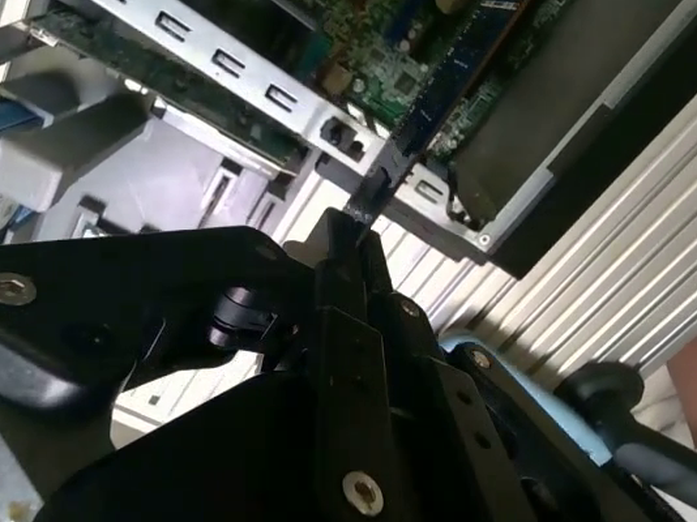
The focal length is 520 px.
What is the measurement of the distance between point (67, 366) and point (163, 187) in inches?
13.09

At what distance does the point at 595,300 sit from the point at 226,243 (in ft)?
1.349

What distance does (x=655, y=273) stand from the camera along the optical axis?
1.426 ft

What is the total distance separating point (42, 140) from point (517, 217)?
22.4 centimetres

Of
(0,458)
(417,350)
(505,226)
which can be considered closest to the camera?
(0,458)

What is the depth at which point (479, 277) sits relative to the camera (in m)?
0.427

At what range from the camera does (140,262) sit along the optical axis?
0.089m

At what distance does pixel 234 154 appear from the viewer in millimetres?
295

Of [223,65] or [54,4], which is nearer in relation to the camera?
[223,65]

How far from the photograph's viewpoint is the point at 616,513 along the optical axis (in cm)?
8.5

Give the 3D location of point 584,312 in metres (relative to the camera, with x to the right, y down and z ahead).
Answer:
(0.201, 0.044, 0.447)

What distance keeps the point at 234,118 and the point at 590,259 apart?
0.992 feet

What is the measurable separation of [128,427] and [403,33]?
414 mm

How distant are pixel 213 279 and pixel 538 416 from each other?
0.224 feet

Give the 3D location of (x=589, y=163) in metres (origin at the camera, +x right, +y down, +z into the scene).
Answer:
(0.095, -0.039, 0.207)

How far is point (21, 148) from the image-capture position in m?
0.223

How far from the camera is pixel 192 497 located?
61mm

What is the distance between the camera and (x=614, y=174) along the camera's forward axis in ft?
0.688

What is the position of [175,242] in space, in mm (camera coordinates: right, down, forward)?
(-34, -4, 99)

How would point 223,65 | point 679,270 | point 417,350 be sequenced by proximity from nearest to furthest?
point 417,350 < point 223,65 < point 679,270

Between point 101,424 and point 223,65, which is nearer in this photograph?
point 101,424

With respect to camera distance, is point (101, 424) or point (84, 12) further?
point (84, 12)

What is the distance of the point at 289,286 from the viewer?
4.35 inches
